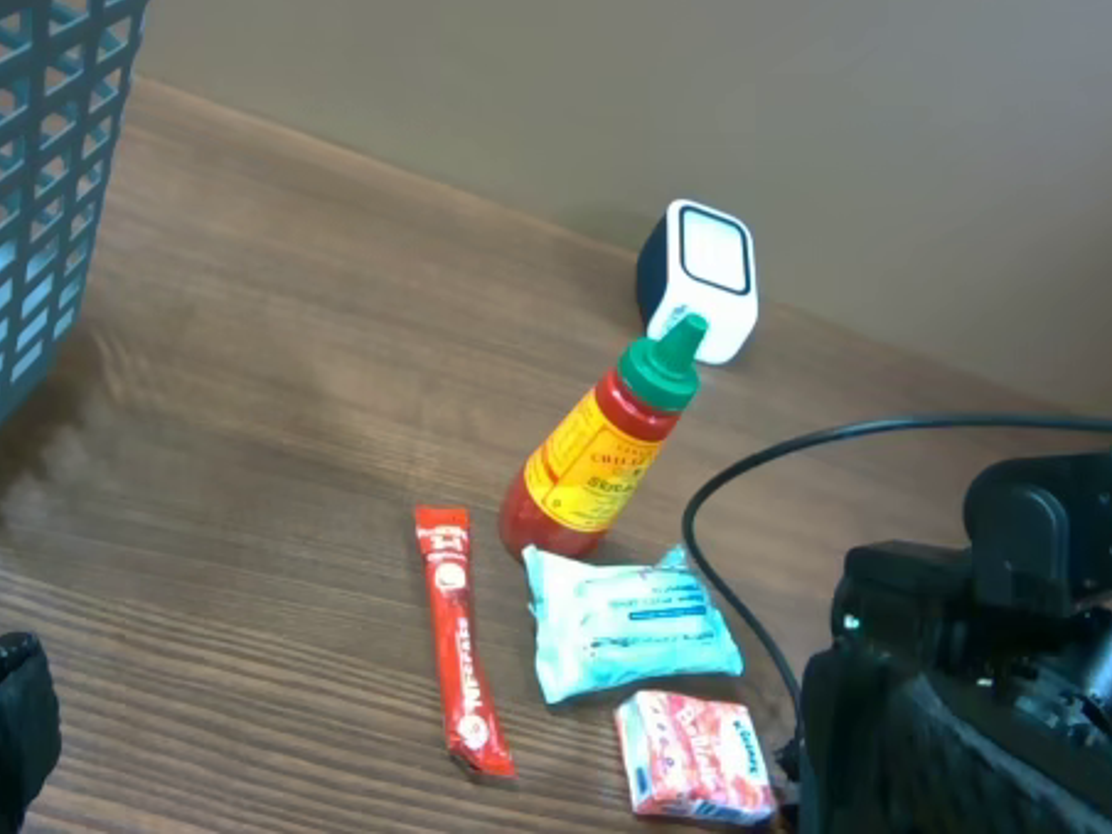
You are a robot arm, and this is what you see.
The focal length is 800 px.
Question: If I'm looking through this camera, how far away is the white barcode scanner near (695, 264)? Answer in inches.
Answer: Around 26.9 inches.

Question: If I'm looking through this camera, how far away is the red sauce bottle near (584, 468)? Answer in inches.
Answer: Around 16.9 inches.

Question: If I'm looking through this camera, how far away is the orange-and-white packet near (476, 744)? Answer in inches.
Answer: Around 14.9 inches.

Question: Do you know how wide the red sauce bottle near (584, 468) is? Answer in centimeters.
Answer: It's about 4.9 centimeters across.

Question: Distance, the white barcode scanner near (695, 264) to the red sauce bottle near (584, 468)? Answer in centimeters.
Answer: 32.7 centimeters or so.

